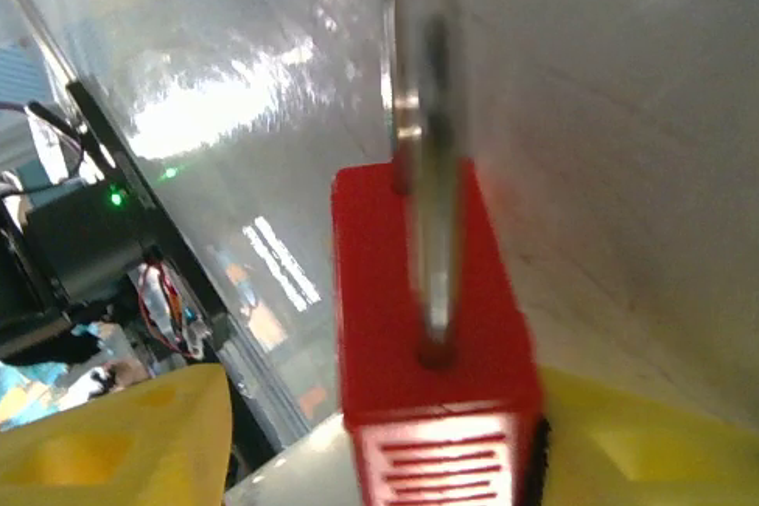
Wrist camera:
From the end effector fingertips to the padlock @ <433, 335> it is 35 millimeters.
